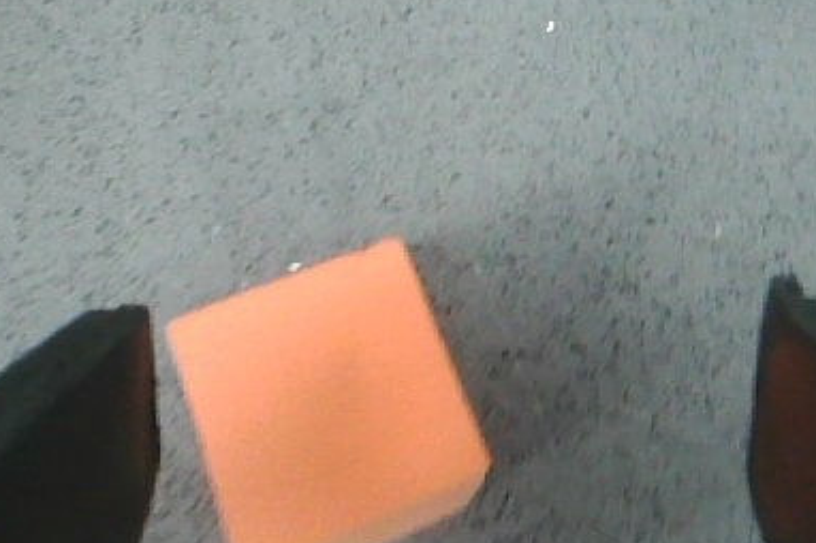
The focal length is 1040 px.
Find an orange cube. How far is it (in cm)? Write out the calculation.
Position in the image: (334, 420)
Edge pixels: (206, 464), (453, 369)
Size in pixels = √((453 - 206)² + (464 - 369)²) = 265 px
True size ≈ 6.0 cm
Distance = focal length · true size / size in pixels = 1040 · 6.0 / 265 = 23.5 cm
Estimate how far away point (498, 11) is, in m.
0.37
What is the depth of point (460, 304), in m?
0.32
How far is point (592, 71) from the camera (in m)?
0.36
